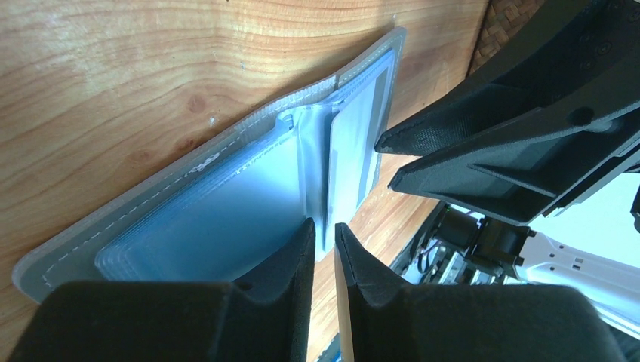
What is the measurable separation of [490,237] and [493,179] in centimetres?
38.5

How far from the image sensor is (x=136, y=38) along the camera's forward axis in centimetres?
6.5

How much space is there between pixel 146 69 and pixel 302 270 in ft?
0.202

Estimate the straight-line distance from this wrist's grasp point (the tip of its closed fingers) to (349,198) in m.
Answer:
0.035

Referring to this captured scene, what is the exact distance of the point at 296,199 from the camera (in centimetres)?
13.2

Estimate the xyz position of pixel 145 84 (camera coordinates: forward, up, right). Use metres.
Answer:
(0.070, 0.022, -0.039)

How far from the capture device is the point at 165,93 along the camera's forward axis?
0.075 m

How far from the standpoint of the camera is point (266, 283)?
7.7 centimetres

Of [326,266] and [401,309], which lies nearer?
[401,309]

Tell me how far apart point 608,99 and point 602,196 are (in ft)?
2.235

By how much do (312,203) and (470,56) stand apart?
0.246 metres

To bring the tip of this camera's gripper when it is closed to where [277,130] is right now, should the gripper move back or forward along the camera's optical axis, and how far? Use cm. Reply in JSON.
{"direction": "back", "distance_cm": 4.1}

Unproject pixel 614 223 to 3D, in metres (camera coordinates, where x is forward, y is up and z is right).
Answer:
(0.648, -0.079, 0.582)

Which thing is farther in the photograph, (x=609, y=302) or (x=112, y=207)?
(x=609, y=302)

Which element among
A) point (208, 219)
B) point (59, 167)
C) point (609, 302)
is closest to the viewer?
point (59, 167)

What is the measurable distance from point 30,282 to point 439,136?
175 millimetres

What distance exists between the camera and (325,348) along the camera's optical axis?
31.7 centimetres

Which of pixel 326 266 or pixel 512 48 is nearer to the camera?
pixel 512 48

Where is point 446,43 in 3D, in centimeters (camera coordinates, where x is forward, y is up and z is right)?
(22.9, 10.0, 8.5)

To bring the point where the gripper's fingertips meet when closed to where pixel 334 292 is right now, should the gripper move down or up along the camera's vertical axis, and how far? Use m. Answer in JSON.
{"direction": "down", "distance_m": 0.069}

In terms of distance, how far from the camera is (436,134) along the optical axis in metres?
0.179

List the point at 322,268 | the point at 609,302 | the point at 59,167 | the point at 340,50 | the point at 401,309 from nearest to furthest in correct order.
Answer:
the point at 401,309
the point at 59,167
the point at 340,50
the point at 322,268
the point at 609,302

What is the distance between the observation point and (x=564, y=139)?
0.498 feet

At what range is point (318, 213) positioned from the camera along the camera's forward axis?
153 millimetres

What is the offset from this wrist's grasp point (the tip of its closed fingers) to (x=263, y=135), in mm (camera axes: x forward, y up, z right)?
(-44, 34, -19)

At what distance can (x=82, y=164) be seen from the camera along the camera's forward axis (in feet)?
0.219

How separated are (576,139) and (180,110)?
0.169m
